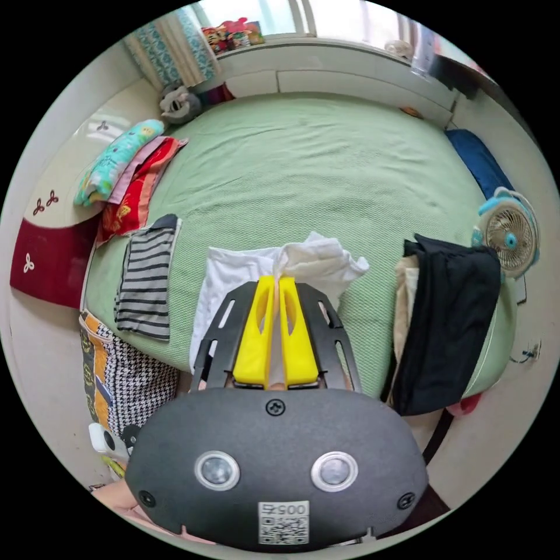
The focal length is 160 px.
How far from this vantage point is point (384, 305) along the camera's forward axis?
1.026 ft

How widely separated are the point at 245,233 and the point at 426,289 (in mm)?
408

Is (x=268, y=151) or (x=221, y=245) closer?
(x=221, y=245)

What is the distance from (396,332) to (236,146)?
79.4cm

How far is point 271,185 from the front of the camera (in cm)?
42.0

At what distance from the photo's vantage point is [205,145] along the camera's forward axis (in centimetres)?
54.4

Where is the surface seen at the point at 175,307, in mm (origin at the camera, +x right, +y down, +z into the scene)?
(-293, 70, 392)

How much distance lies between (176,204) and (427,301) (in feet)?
2.443

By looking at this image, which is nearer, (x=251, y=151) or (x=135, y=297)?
(x=135, y=297)

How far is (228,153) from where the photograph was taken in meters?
0.497

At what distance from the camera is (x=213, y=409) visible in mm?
42

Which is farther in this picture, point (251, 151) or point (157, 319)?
point (251, 151)

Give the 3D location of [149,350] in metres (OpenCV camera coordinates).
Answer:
(-0.429, 0.220, 0.398)

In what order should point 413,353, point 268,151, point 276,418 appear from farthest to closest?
1. point 268,151
2. point 413,353
3. point 276,418

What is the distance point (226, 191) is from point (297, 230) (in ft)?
0.857

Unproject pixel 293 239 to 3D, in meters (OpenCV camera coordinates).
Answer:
(0.029, -0.102, 0.380)

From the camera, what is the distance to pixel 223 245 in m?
0.399

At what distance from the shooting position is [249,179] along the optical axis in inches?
17.15

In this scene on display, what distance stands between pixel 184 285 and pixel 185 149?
73.5 cm

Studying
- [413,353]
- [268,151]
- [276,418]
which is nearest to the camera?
[276,418]

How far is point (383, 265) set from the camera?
1.085 feet

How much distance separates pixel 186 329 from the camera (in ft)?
1.258
